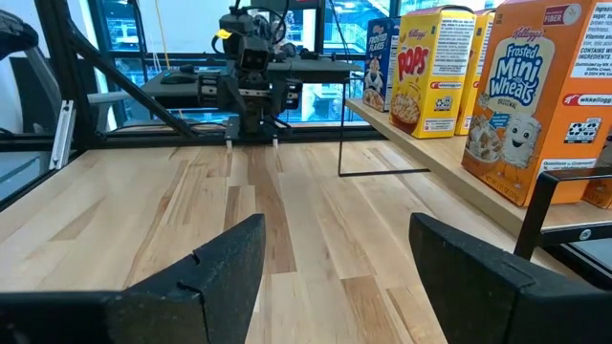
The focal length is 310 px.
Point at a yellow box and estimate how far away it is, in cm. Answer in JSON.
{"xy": [436, 29], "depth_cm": 28.2}
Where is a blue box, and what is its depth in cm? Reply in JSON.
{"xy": [383, 28], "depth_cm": 42.8}
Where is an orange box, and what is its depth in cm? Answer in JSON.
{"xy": [542, 108], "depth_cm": 17.9}
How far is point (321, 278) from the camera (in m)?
0.342
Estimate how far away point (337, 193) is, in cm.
52.8
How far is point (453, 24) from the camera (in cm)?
28.2
